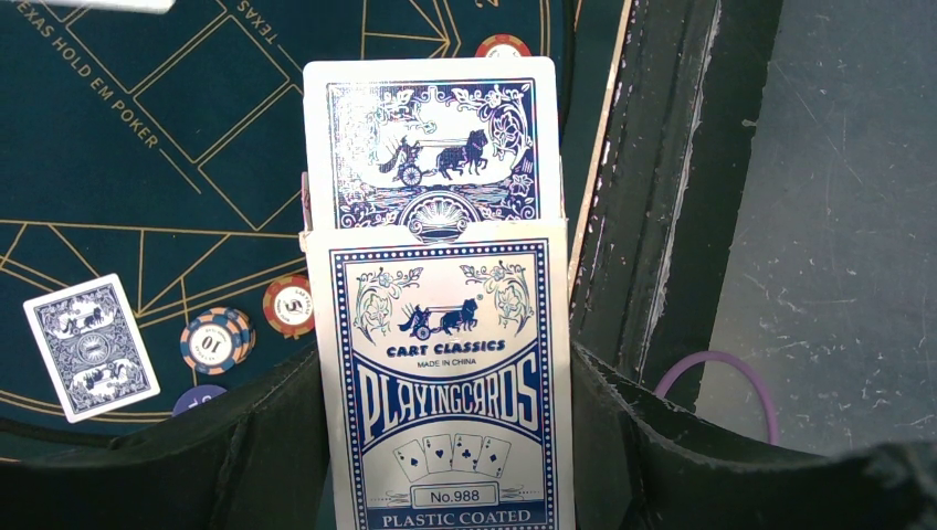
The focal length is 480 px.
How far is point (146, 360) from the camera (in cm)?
32.3
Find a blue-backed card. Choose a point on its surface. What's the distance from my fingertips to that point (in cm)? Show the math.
Where the fingertips would meet: at (450, 347), depth ≈ 14.8 cm
Blue-backed card: at (83, 325), depth ≈ 32.0 cm
Ahead = object depth − fingertip depth = 32.0 − 14.8 = 17.2 cm
Right of the fingertips ≈ -26.0 cm
Down from the fingertips ≈ 1.4 cm
Total distance = √(ahead² + right² + down²) = √(17.2² + (-26.0)² + 1.4²) = 31.2 cm
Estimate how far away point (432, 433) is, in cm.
10.1
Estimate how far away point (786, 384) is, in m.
0.36
